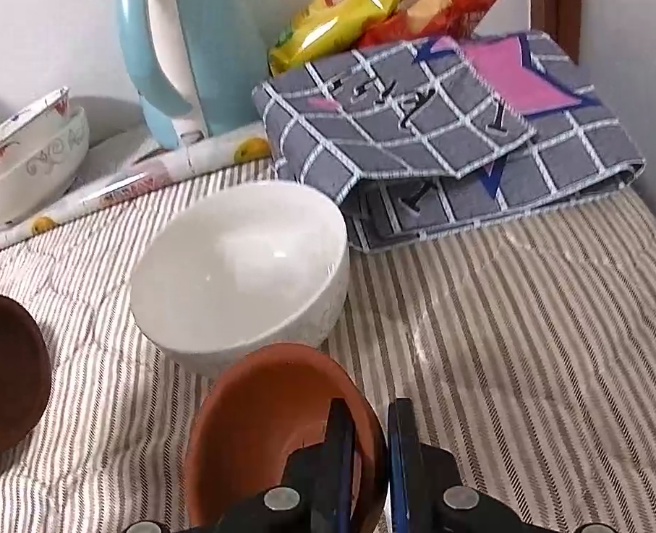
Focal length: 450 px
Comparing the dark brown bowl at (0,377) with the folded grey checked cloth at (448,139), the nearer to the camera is the dark brown bowl.
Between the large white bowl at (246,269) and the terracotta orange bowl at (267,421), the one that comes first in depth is the terracotta orange bowl.
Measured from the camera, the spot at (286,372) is 12.1 centimeters away.
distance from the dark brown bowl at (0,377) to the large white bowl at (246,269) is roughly 16.0 centimeters
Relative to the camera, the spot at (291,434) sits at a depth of 12.5 centimeters.
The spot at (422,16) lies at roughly 33.8 centimeters from the camera.
